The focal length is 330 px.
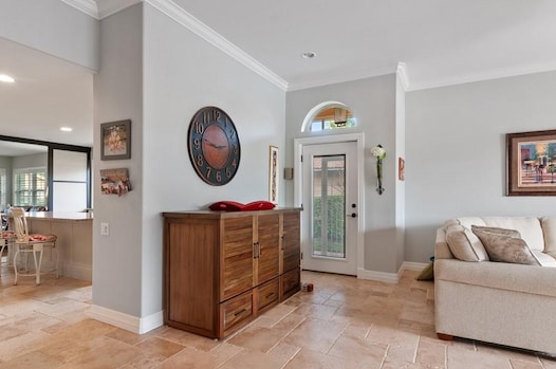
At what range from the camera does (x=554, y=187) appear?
4.49 metres

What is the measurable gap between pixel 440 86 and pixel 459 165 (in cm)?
124

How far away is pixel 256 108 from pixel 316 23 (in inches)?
58.5

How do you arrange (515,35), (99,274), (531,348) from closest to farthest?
(531,348) → (99,274) → (515,35)

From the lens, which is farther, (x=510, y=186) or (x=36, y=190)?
(x=36, y=190)

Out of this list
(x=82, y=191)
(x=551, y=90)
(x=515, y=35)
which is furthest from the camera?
(x=82, y=191)

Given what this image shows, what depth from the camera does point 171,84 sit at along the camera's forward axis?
308 cm

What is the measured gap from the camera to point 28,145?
25.3 ft

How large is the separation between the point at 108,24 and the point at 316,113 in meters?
3.16

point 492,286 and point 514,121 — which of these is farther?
point 514,121

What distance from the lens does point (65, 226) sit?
16.0 ft

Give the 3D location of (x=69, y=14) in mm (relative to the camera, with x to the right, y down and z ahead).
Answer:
(-1827, -1491, 2818)

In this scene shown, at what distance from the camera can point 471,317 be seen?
2.68 meters

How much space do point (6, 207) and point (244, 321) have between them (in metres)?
9.34

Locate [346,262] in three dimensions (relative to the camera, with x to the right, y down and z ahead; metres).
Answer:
(0.98, 1.13, 4.90)

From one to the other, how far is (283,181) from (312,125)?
3.28 feet

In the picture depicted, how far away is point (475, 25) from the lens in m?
3.45

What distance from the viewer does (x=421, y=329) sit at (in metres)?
2.98

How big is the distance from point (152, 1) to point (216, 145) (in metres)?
1.49

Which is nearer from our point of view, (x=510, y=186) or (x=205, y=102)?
(x=205, y=102)

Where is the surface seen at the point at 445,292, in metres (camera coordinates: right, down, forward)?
(1.36, 0.87, 2.78)

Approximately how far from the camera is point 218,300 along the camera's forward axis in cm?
270

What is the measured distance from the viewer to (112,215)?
298 centimetres
